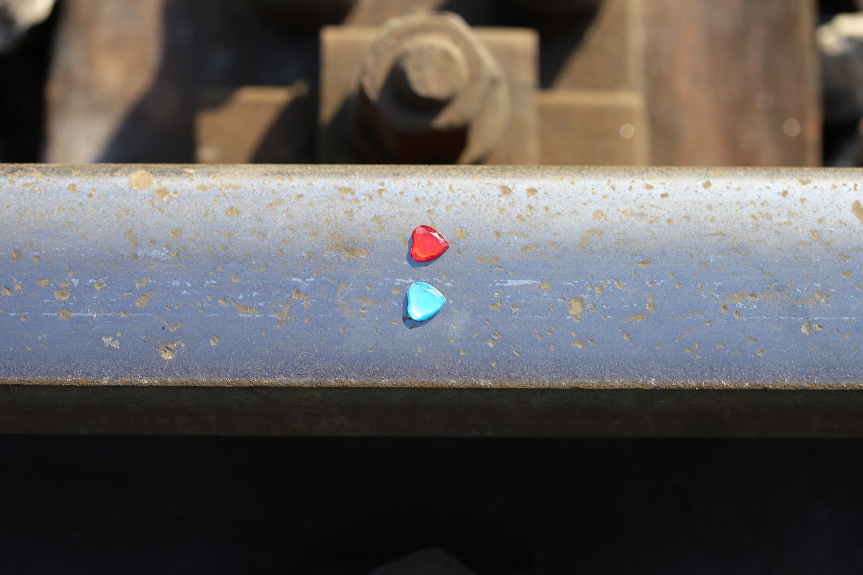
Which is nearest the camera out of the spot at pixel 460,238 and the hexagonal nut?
the spot at pixel 460,238

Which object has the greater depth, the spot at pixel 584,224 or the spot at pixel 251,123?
the spot at pixel 251,123

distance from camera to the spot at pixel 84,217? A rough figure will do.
282 millimeters

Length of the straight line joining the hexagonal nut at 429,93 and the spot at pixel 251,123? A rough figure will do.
120 millimeters

